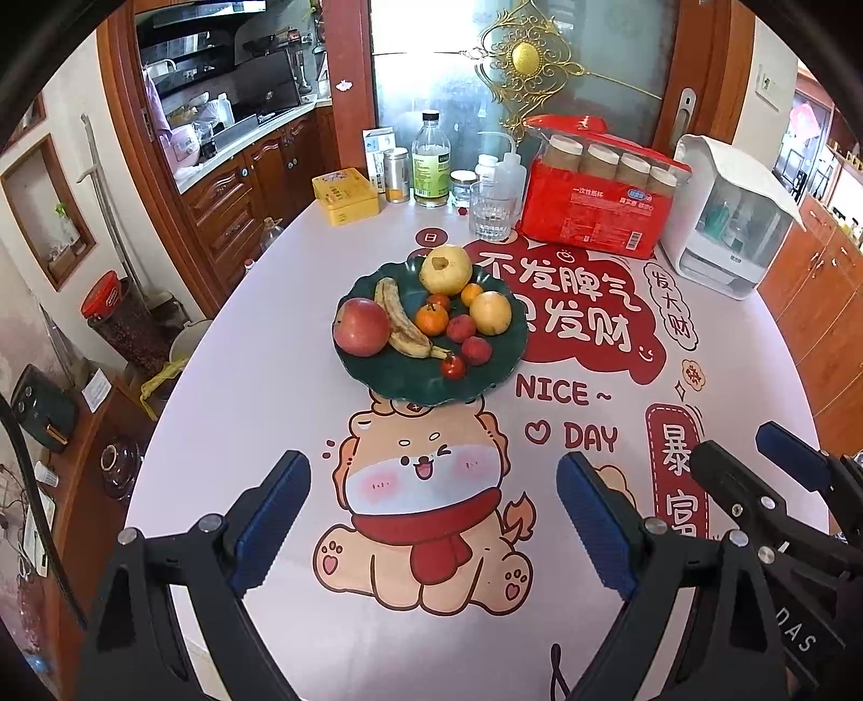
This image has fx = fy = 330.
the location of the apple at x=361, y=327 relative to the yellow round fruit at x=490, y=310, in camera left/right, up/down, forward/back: 144 mm left, 25 mm down and 37 mm back
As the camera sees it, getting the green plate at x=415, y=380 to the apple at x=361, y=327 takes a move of 57 mm left, 58 mm up and 28 mm back.
